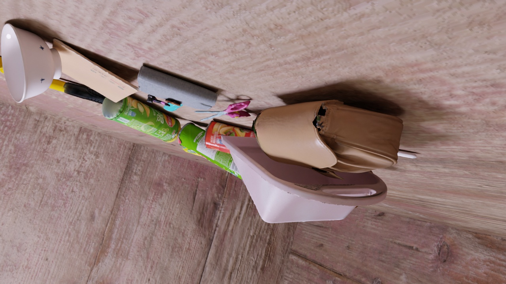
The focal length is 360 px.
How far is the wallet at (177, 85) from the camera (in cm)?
62.7
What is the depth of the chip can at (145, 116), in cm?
90.9
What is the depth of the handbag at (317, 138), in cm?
51.2
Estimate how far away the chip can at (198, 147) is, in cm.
94.9
